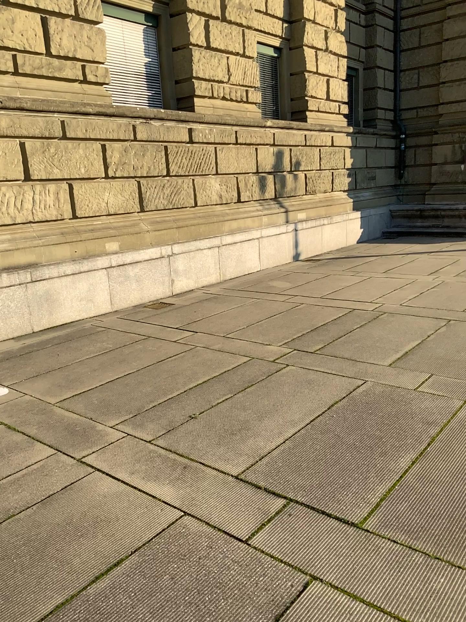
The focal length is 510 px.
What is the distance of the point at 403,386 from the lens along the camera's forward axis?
157 inches

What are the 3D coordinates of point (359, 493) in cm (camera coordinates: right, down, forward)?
(67, 99, 269)

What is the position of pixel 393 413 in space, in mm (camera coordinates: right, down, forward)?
(1108, 747, 3531)

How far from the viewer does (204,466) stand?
3.01 meters

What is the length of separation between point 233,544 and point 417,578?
2.60 ft

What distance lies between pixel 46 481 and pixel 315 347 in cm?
283

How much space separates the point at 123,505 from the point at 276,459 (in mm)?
922

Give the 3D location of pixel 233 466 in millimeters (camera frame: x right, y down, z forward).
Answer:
(6, 951, 3014)

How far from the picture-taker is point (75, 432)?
3.53 metres

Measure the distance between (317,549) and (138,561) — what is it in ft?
2.59

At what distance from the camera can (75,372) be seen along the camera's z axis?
4.72 m

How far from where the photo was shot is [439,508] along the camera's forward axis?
2469 millimetres

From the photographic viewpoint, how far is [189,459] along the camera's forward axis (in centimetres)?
310

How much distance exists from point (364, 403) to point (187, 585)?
2020 millimetres

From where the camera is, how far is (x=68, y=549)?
238 cm

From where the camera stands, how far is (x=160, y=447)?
3.26 metres

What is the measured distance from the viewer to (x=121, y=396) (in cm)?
412
